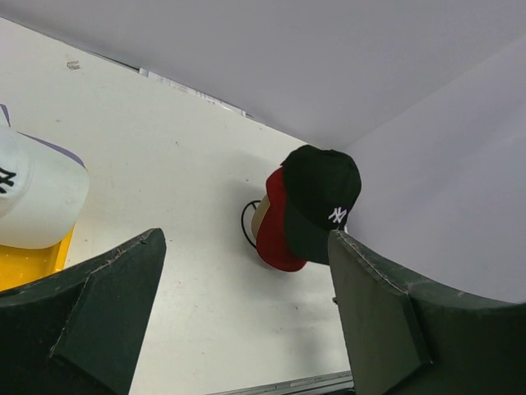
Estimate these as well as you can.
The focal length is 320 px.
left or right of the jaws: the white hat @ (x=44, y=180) left
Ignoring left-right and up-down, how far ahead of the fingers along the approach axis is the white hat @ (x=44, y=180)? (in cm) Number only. 23.7
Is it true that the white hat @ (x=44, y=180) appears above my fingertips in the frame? yes
